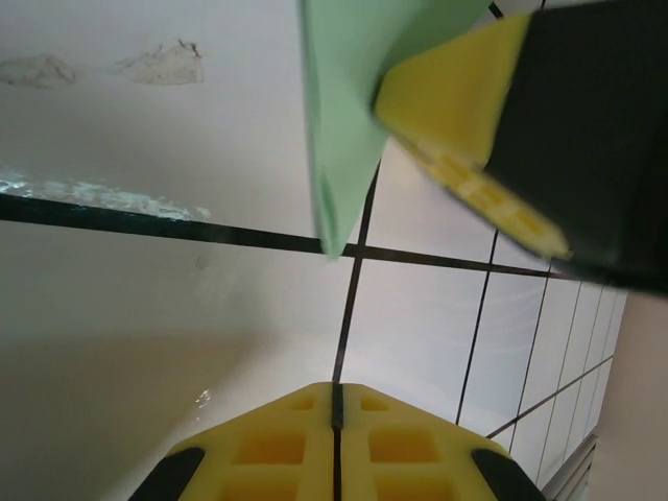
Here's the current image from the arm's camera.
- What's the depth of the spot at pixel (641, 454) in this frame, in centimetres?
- approx. 56.3 cm
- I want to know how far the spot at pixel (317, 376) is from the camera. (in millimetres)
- approx. 122 mm
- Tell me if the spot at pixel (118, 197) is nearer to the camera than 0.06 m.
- no
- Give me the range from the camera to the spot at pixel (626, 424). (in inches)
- approx. 22.6 in
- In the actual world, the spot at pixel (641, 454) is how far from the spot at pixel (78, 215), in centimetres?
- approx. 73.7 cm
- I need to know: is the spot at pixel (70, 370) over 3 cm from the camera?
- yes
